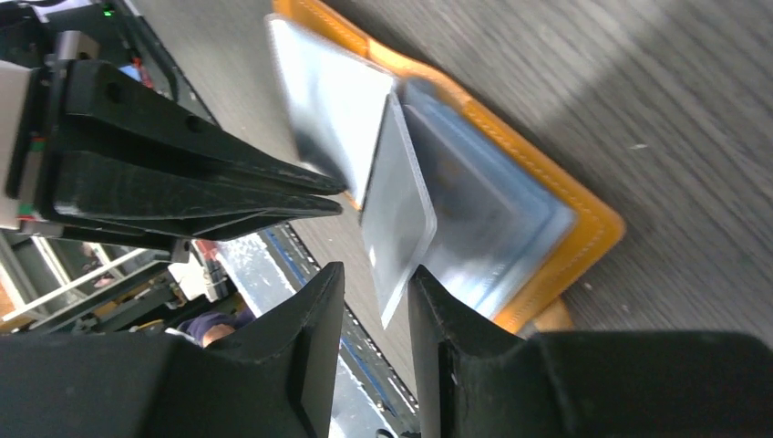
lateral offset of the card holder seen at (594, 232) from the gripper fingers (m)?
right 0.062
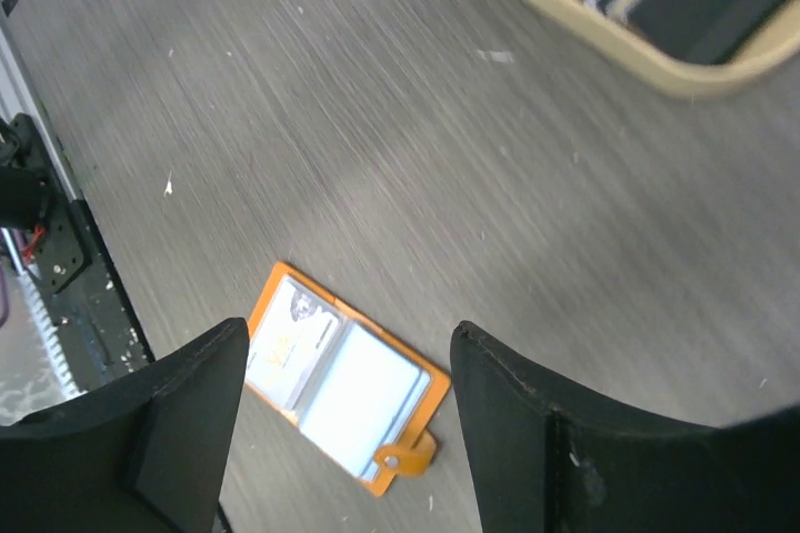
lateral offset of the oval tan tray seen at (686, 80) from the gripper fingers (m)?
right 0.162
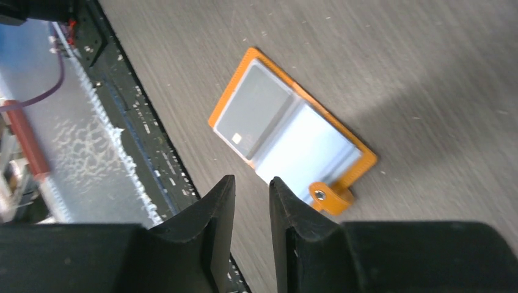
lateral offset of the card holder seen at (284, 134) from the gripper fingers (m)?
right 0.031
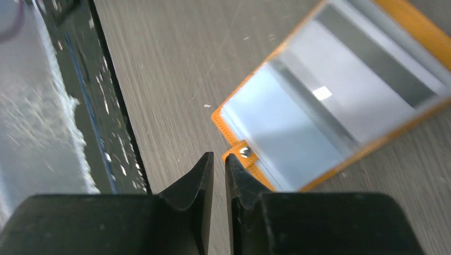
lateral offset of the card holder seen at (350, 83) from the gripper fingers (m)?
right 0.090
